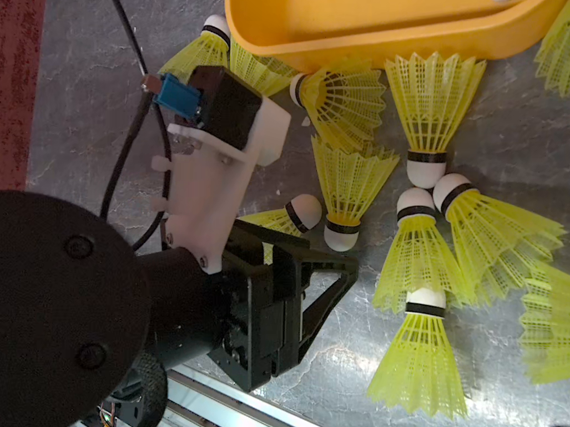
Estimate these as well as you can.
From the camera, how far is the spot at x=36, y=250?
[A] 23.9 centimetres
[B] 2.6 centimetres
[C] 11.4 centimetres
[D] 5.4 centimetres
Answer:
[C] 11.4 centimetres
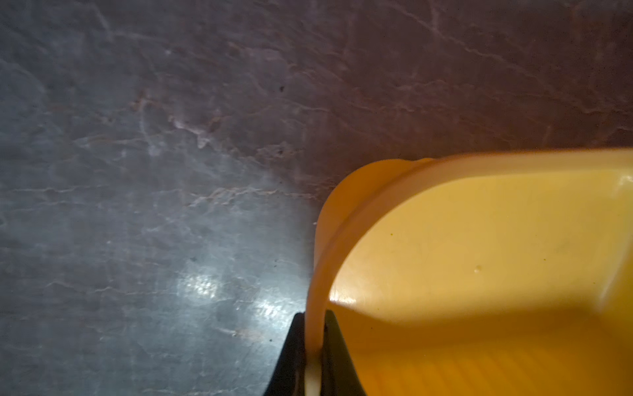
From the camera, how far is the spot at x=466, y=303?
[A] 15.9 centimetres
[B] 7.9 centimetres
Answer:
[A] 15.9 centimetres
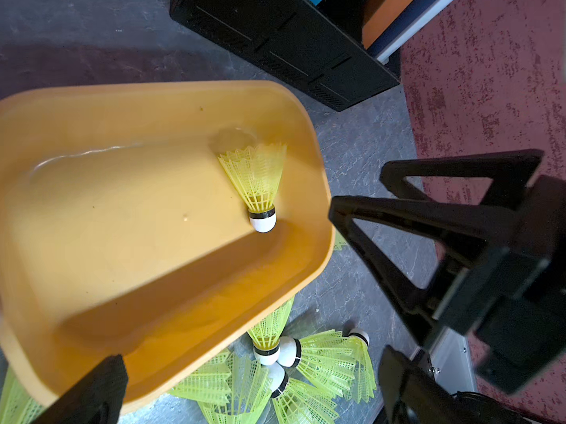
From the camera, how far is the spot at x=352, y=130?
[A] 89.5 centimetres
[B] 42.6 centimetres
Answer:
[B] 42.6 centimetres
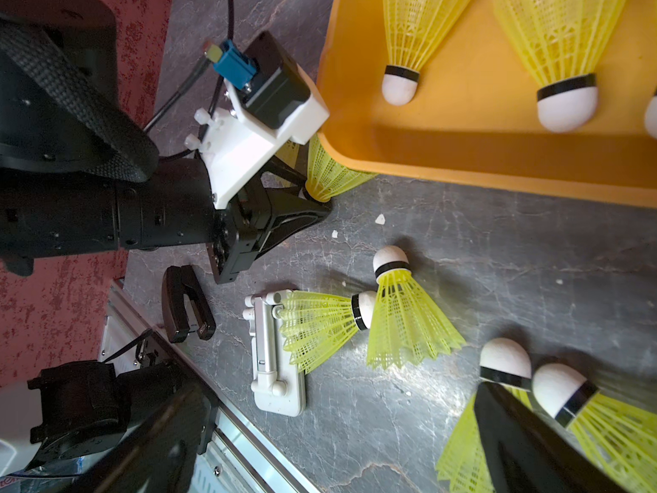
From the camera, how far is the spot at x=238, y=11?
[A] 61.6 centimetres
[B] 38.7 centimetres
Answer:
[B] 38.7 centimetres
